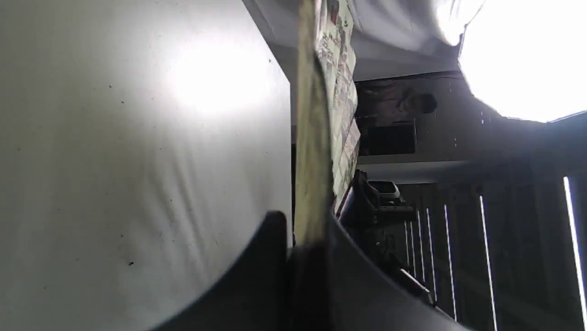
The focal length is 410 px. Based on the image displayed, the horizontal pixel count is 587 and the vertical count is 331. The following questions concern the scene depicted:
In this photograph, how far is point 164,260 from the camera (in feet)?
0.990

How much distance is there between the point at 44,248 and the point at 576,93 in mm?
3012

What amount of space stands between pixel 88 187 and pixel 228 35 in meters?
0.301

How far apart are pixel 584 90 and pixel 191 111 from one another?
2.871 meters

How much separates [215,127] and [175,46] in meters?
0.100

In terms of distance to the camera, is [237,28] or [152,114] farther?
[237,28]

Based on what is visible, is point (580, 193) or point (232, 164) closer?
point (232, 164)

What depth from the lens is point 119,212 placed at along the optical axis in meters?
0.251

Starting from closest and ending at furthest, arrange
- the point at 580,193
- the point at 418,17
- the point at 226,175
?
the point at 226,175
the point at 418,17
the point at 580,193

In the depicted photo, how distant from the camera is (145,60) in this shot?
0.956 feet

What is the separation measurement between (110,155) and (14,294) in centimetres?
9.0

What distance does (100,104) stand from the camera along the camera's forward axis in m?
0.240

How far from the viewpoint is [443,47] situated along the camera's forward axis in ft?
9.484

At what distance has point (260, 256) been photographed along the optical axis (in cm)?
9.0

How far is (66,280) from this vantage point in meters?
0.207

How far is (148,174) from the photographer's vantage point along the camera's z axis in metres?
0.286

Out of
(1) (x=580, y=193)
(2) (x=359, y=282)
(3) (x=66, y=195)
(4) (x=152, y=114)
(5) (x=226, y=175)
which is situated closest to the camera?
(2) (x=359, y=282)

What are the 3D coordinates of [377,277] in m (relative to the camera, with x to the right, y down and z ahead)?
(0.016, 0.022, 0.082)

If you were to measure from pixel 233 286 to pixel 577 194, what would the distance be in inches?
188.49

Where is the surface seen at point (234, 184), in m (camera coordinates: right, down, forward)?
(-0.066, 0.021, 0.464)

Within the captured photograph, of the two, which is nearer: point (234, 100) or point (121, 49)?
point (121, 49)

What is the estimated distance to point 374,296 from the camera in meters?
0.074

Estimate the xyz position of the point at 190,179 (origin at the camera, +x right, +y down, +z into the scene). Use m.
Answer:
(-0.086, 0.011, 0.350)
